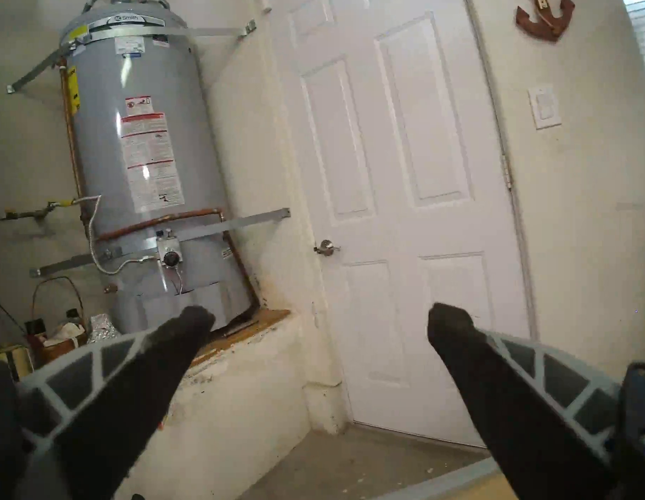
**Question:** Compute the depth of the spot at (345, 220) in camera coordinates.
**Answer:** Roughly 140.9 centimeters.

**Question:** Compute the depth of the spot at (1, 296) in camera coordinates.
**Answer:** Roughly 120.4 centimeters.

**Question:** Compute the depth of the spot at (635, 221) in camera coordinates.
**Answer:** Roughly 79.0 centimeters.

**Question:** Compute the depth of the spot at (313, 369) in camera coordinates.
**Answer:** Roughly 163.5 centimeters.

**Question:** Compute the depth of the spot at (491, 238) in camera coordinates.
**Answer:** Roughly 107.5 centimeters.

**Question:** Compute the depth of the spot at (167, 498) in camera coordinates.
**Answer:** Roughly 106.8 centimeters.

